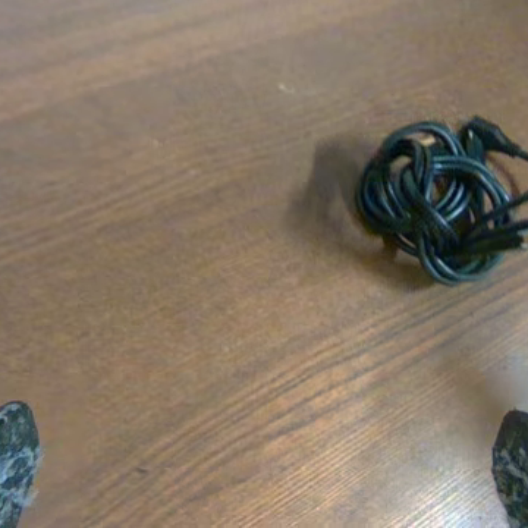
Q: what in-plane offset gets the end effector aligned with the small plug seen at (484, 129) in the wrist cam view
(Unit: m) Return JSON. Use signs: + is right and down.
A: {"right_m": 0.160, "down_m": -0.005}
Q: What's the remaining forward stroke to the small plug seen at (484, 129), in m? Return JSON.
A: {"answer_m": 0.301}
